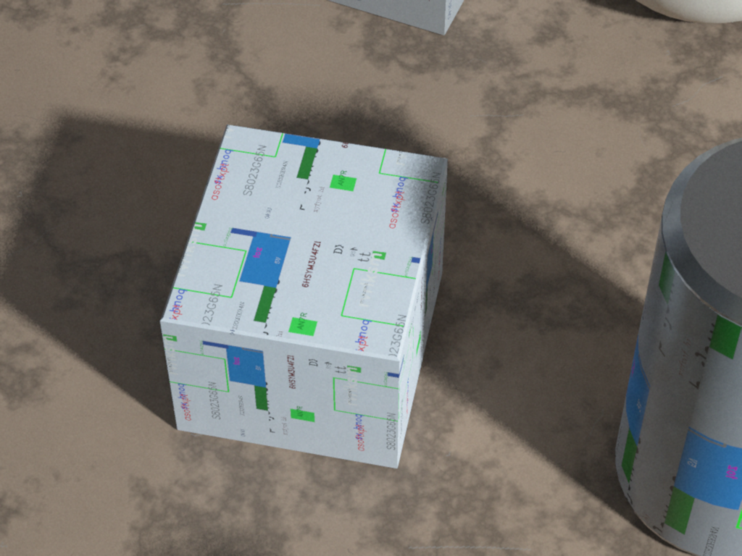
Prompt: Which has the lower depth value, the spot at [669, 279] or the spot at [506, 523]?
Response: the spot at [669, 279]

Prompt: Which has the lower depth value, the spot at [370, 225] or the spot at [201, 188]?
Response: the spot at [370, 225]

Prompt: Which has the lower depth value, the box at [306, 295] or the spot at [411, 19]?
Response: the box at [306, 295]

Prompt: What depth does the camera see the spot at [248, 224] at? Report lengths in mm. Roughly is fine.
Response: around 544 mm

